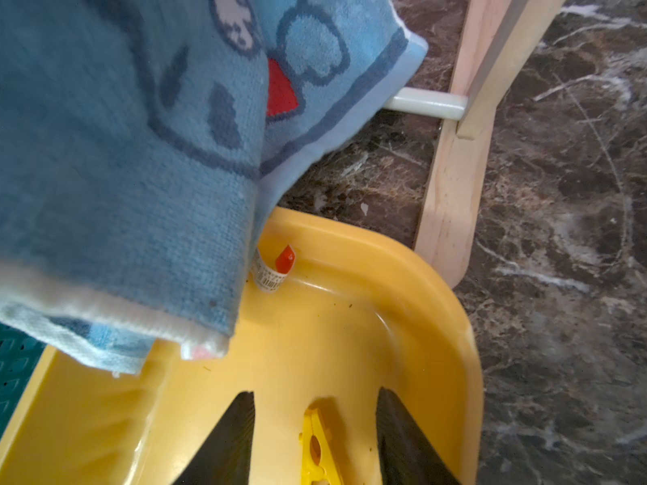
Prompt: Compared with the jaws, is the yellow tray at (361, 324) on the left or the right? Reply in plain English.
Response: To line up with the yellow tray at (361, 324), the gripper must shift right.

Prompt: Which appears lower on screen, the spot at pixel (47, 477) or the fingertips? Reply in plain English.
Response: The spot at pixel (47, 477) is lower in the image.

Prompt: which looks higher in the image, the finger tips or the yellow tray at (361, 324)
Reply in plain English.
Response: The yellow tray at (361, 324) is higher in the image.

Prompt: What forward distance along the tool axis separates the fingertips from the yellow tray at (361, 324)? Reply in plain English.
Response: Measured along the approach axis, the fingertips are short of the yellow tray at (361, 324) by 0.06 m.

